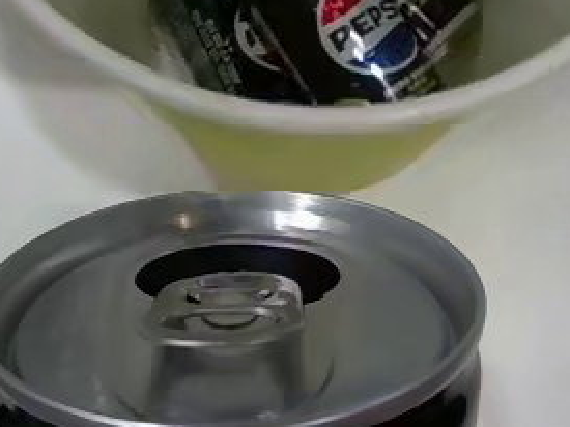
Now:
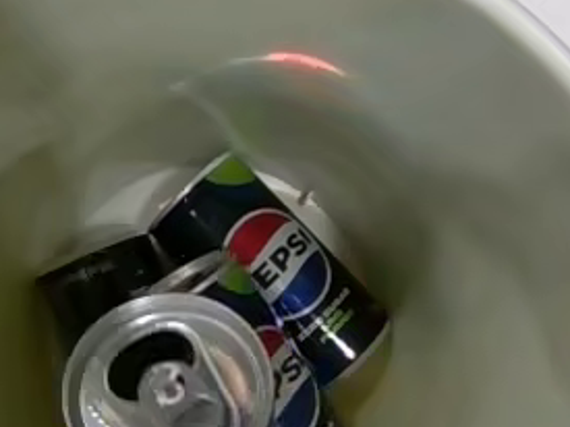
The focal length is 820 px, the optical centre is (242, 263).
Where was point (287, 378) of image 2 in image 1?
[377, 19]
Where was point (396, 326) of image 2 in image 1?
[485, 9]
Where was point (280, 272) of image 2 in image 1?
out of view
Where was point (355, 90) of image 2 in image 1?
out of view
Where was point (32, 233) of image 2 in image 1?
out of view
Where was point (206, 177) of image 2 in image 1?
out of view
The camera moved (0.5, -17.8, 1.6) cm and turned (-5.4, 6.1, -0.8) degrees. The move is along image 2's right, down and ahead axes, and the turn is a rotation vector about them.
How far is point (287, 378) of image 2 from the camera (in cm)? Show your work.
In image 1: (377, 19)
Lens distortion: small
Without the rotation = (377, 19) rotated by (5.4, -6.1, 0.8) degrees = (295, -63)
Disparity in y = -63 - 378 = -441 px
Pixels from centre = -63 - 263 = -326 px
Depth = (focal length · move down - pixels from centre · move ahead) / disparity = (820 · (-17.8) - (-326) · 1.6) / (-441) = (-14596 - (-521.6)) / (-441) = -14074.4 / (-441) = 31.9 cm
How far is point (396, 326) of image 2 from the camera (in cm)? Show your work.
In image 1: (485, 9)
Lens distortion: small
Without the rotation = (485, 9) rotated by (5.4, -6.1, 0.8) degrees = (403, -68)
Disparity in y = -68 - 326 = -394 px
Pixels from centre = -68 - 263 = -331 px
Depth = (focal length · move down - pixels from centre · move ahead) / disparity = (820 · (-17.8) - (-331) · 1.6) / (-394) = (-14596 - (-529.6)) / (-394) = -14066.4 / (-394) = 35.7 cm
